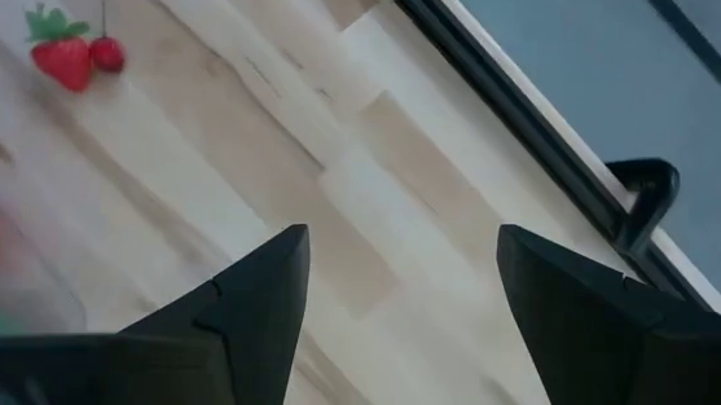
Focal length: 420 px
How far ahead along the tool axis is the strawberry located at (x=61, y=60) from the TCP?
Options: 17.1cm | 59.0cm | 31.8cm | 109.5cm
17.1cm
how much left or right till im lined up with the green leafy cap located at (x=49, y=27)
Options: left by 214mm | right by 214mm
left by 214mm
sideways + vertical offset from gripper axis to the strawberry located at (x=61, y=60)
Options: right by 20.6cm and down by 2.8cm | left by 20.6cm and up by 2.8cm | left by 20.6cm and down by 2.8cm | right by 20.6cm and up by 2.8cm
left by 20.6cm and up by 2.8cm
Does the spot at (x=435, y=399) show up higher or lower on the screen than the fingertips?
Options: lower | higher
lower
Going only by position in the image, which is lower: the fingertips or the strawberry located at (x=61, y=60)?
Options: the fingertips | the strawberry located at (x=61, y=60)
the fingertips
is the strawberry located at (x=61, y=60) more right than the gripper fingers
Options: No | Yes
No
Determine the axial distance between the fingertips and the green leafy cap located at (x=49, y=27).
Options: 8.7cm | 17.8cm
17.8cm
